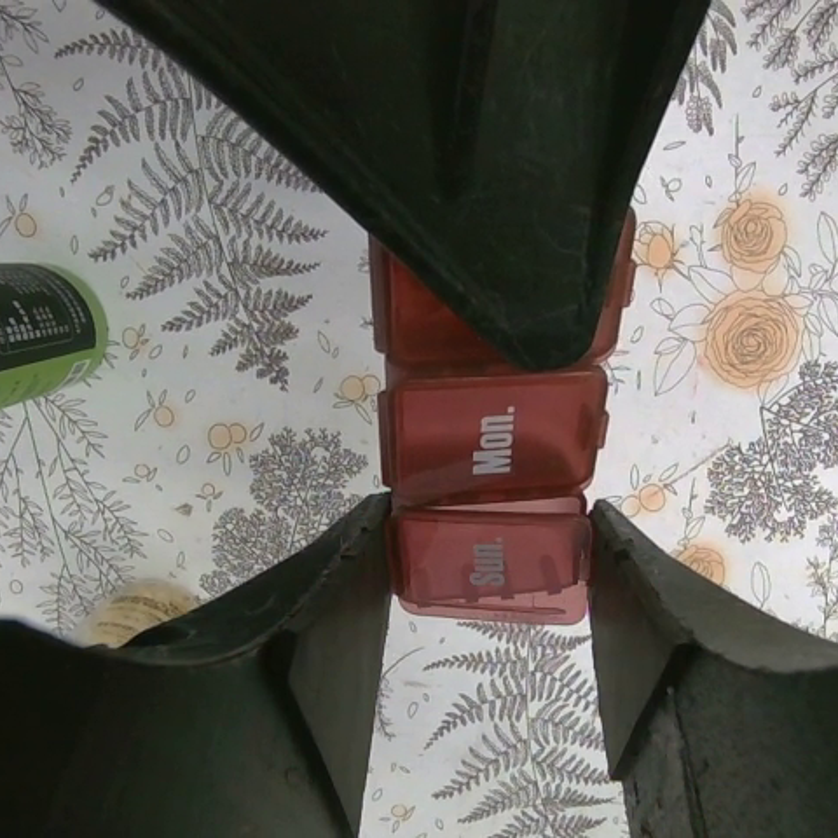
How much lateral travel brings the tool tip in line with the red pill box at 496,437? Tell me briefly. About 0.2 cm right.
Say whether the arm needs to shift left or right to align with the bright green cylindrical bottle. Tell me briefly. Left, that's it.
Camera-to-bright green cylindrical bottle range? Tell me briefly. Close to 21.8 cm.
